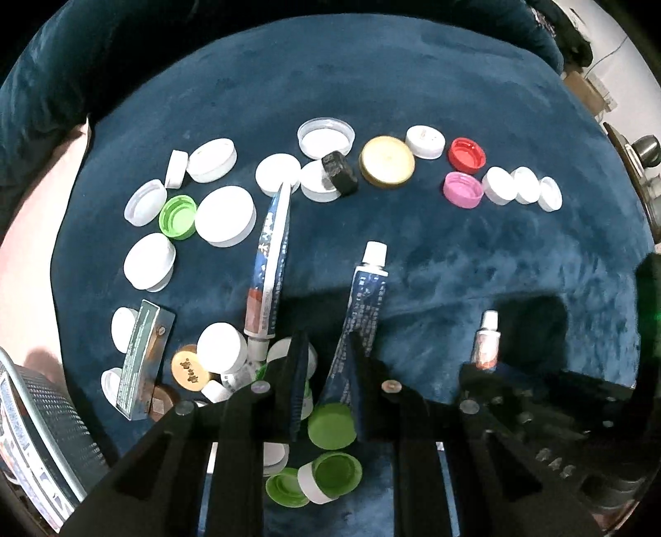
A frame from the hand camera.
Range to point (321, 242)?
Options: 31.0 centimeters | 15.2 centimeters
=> 15.2 centimeters
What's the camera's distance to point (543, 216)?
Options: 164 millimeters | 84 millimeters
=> 164 millimeters
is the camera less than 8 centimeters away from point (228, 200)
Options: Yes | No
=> No
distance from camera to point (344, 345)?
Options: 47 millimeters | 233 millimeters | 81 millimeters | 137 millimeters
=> 137 millimeters
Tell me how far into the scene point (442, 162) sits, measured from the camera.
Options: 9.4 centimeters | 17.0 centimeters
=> 17.0 centimeters
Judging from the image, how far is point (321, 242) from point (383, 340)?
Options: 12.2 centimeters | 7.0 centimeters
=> 7.0 centimeters
